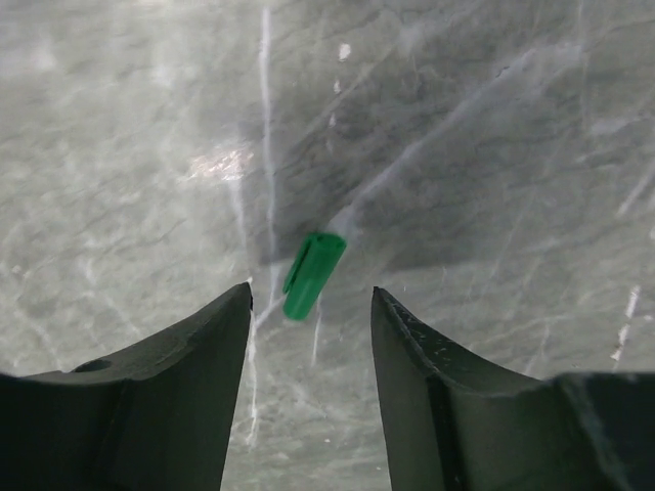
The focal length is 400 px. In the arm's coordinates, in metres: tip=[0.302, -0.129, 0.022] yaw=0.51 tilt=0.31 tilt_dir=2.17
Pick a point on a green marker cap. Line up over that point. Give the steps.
Green marker cap: at (312, 274)
Spot straight below the gripper: (311, 281)
Gap right in the picture ≈ 0.000 m
Gap up in the picture ≈ 0.004 m
Picture right, in the arm's axes = (cos(yaw), sin(yaw)) = (cos(0.51), sin(0.51)) = (0.873, 0.488)
Picture up, in the arm's axes = (-sin(yaw), cos(yaw)) = (-0.488, 0.873)
Move = gap right × picture right + gap up × picture up = 0.000 × (0.873, 0.488) + 0.004 × (-0.488, 0.873) = (-0.002, 0.003) m
New position = tip + move = (0.302, -0.129) + (-0.002, 0.003) = (0.300, -0.126) m
Length of the move = √((-0.002)² + 0.003²) = 0.004 m
Lined up before moving (within 0.02 m)? 0.004 < 0.02, so yes
